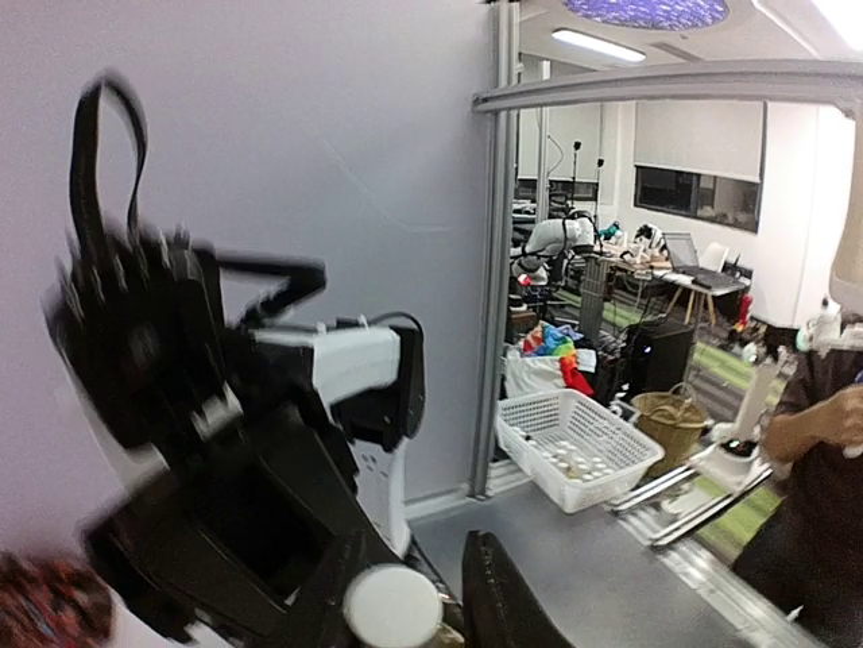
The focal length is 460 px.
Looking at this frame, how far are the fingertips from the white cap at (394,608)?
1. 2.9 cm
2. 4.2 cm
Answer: 1
